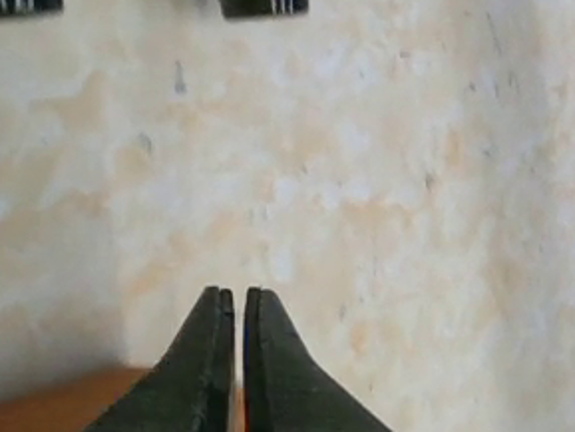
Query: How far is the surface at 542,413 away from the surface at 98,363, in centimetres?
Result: They're about 30.7 cm apart.
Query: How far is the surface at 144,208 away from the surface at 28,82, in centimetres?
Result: They're about 5.3 cm apart.
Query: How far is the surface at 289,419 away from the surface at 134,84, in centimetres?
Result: They're about 18.3 cm apart.
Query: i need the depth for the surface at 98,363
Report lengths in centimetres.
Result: 24.3 cm or so.
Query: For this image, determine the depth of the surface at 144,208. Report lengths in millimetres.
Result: It's 258 mm away.
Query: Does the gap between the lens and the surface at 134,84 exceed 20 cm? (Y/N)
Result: Y.
